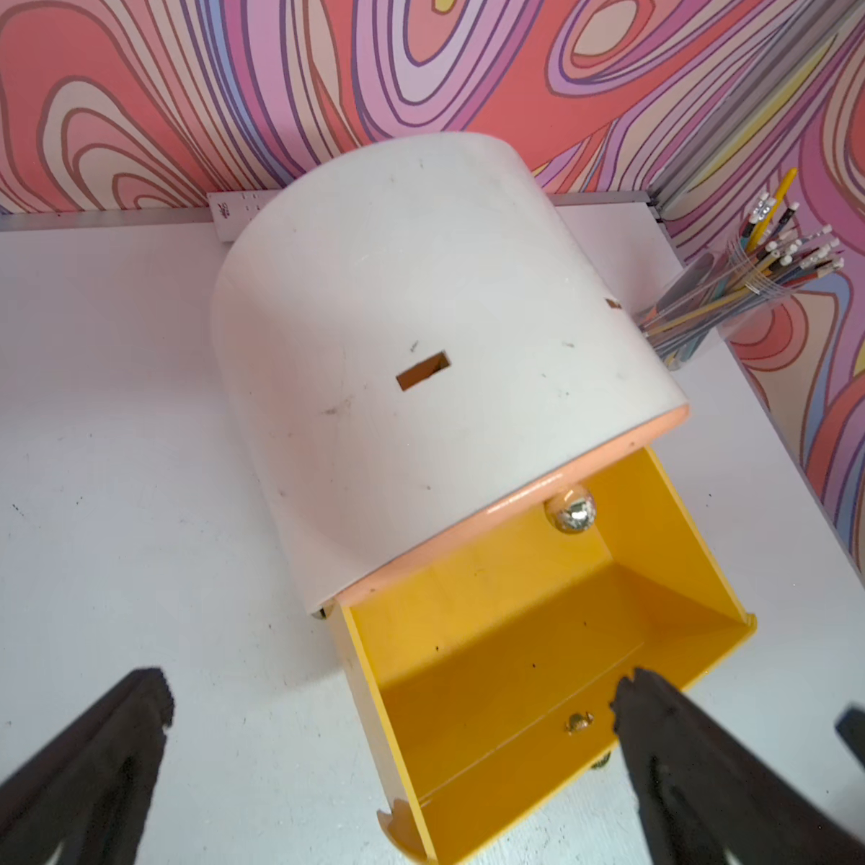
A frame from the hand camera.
Question: Left or right of the gripper: the yellow drawer at pixel (499, 644)?
Answer: Right.

Question: how far ahead of the gripper tips is the yellow drawer at pixel (499, 644) along its axis
Answer: About 6 inches.

